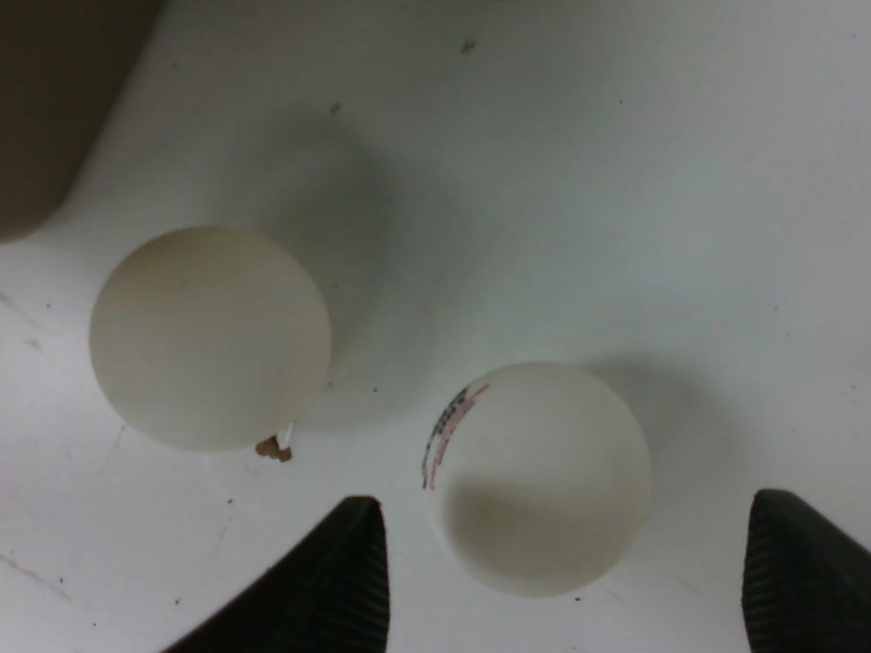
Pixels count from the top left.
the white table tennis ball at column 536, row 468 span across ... 3.7 centimetres
